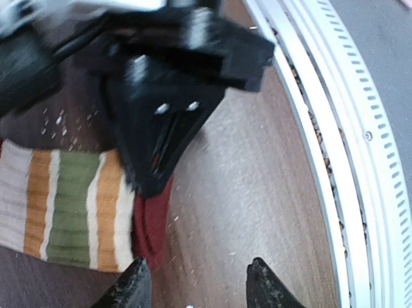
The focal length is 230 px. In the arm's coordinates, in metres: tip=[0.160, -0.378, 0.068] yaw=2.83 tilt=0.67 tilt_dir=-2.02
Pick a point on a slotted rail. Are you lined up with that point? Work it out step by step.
Slotted rail: at (328, 114)
Where the gripper would land if it went straight down: (188, 246)
Offset right in the picture: about 0.128 m
Offset up in the picture: about 0.106 m
Picture right, in the arm's axes = (cos(yaw), sin(yaw)) = (cos(2.83), sin(2.83)) = (-0.952, 0.307)
Picture up, in the arm's axes = (-sin(yaw), cos(yaw)) = (-0.307, -0.952)
Move = offset right * picture right + offset up * picture up = 0.128 * (-0.952, 0.307) + 0.106 * (-0.307, -0.952) = (-0.154, -0.062) m
Target = tip + move = (0.160, -0.378) + (-0.154, -0.062) = (0.006, -0.440) m
Distance to move = sqrt((-0.154)^2 + (-0.062)^2) = 0.166 m
Lined up (within 0.02 m)? 0.166 >= 0.02, so no
